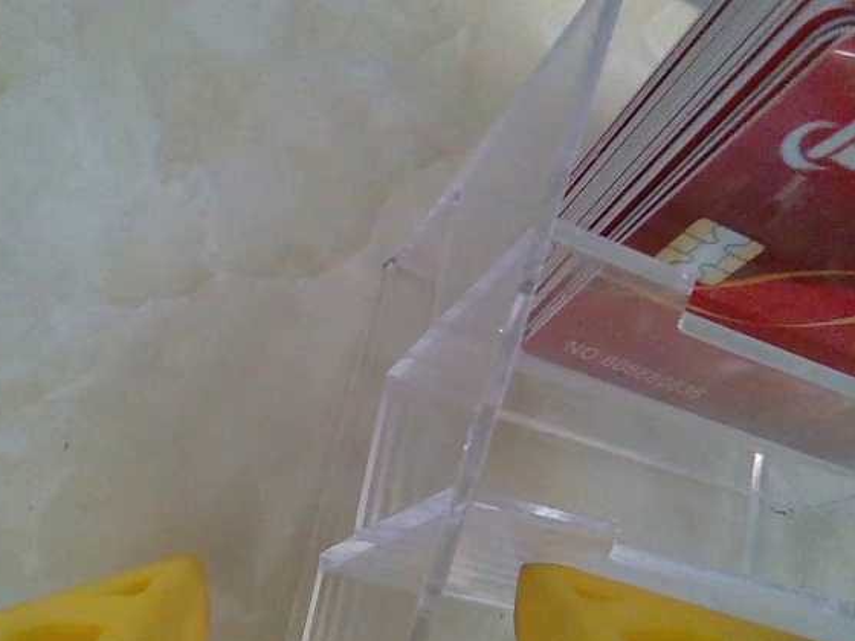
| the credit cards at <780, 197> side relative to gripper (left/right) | Right |
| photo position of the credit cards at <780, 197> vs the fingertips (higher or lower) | Higher |
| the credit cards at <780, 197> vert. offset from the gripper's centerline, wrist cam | 0.06 metres up |
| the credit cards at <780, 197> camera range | 0.07 metres |
